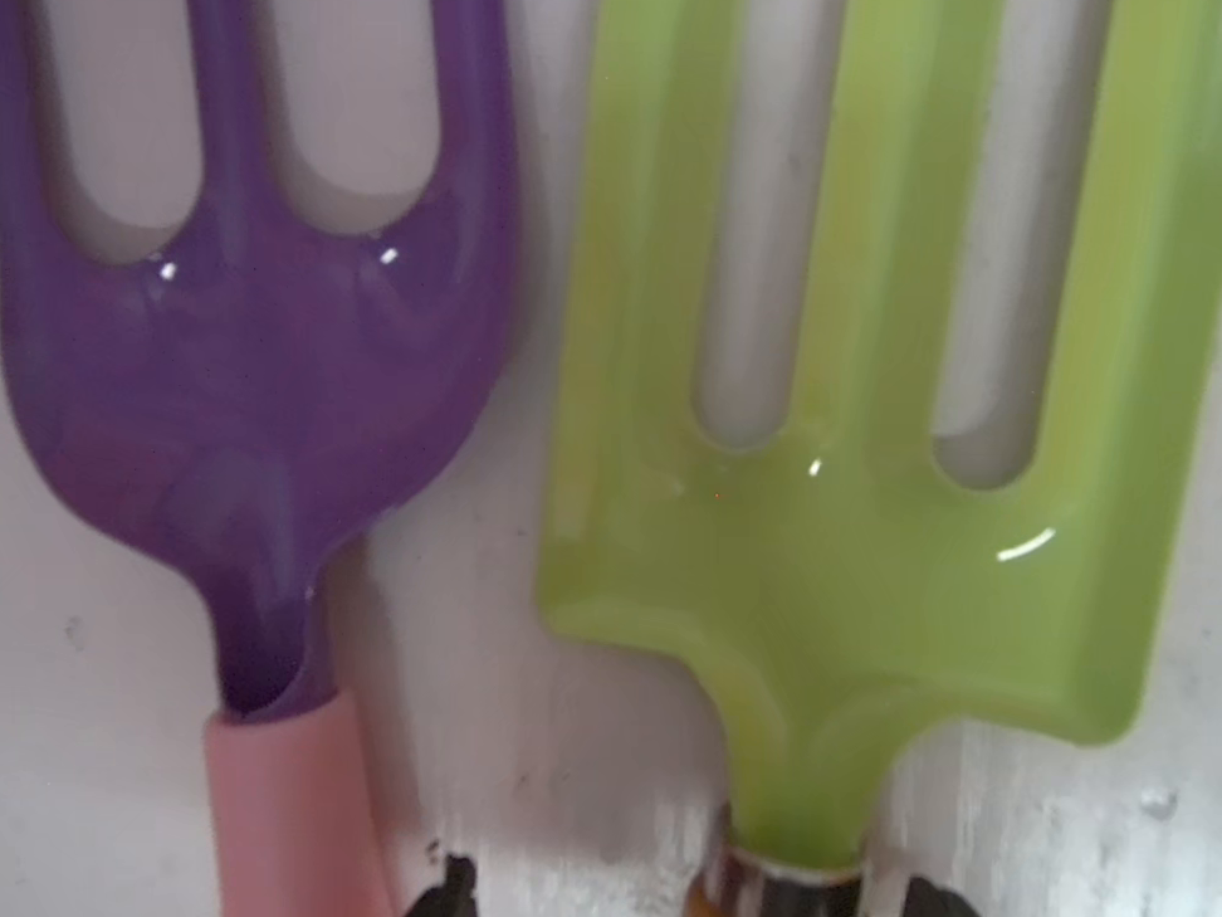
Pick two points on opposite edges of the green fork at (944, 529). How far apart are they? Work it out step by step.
Actual span ≈ 6.9 cm
Opposite edges: (551, 488), (1169, 553)
Span in the image = √((1169 − 551)² + (553 − 488)²) = 621 px
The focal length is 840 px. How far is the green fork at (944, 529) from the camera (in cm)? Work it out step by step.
Distance from the camera = focal length × actual span ÷ span in the image = 840 × 6.9 ÷ 621 = 9.3 cm
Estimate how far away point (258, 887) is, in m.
0.099
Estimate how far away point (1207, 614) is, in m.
0.095
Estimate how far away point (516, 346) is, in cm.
10.3
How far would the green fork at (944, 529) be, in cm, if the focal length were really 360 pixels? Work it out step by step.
Distance from the camera = focal length × actual span ÷ span in the image = 360 × 6.9 ÷ 621 = 4.0 cm
